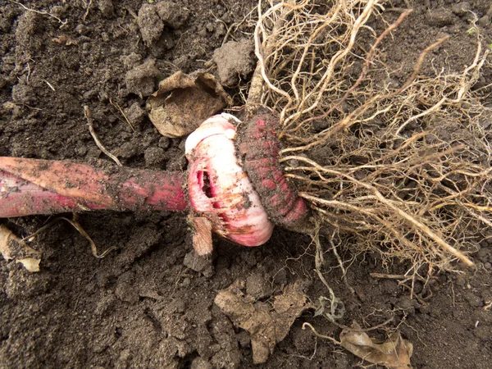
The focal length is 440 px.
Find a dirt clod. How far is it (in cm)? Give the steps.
Position in the image: (234, 61)
Opposite edges: (220, 83), (248, 39)
Apparent size = √((248 - 220)² + (83 - 39)²) = 52 px
True size ≈ 2.3 cm
Distance from the camera = focal length · true size / apparent size = 440 · 2.3 / 52 = 19.5 cm
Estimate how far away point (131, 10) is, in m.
0.208
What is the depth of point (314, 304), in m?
0.185
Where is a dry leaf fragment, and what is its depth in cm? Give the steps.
Position in the image: (263, 316)
Opposite edges: (216, 304), (312, 307)
Apparent size = √((312 - 216)² + (307 - 304)²) = 96 px
True size ≈ 3.9 cm
Distance from the camera = focal length · true size / apparent size = 440 · 3.9 / 96 = 17.9 cm
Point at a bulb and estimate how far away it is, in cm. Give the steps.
Position in the image: (223, 187)
Opposite edges: (203, 123), (239, 243)
Apparent size = √((239 - 203)² + (243 - 123)²) = 125 px
True size ≈ 4.8 cm
Distance from the camera = focal length · true size / apparent size = 440 · 4.8 / 125 = 16.9 cm
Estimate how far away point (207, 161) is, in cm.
16.9
